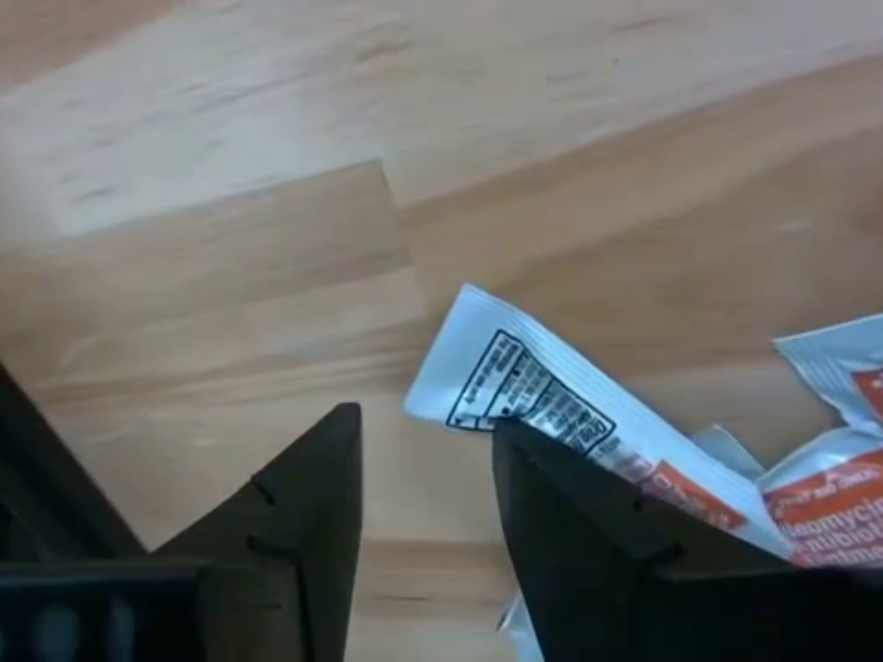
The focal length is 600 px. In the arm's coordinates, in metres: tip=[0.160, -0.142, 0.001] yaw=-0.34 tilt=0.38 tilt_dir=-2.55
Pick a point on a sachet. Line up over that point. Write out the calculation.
Sachet: at (528, 390)
Going straight down, the gripper lands at: (436, 412)
Gap right in the picture ≈ 0.017 m
Gap up in the picture ≈ 0.010 m
Picture right, in the arm's axes = (cos(yaw), sin(yaw)) = (cos(-0.34), sin(-0.34)) = (0.943, -0.333)
Picture up, in the arm's axes = (-sin(yaw), cos(yaw)) = (0.333, 0.943)
Move = gap right · picture right + gap up · picture up = 0.017 · (0.943, -0.333) + 0.010 · (0.333, 0.943) = (0.019, 0.004) m
Goal = tip + move = (0.160, -0.142) + (0.019, 0.004) = (0.179, -0.138) m
Distance to move = √(0.019² + 0.004²) = 0.019 m
Lined up before the move (within 0.02 m)? 0.019 < 0.02, so yes
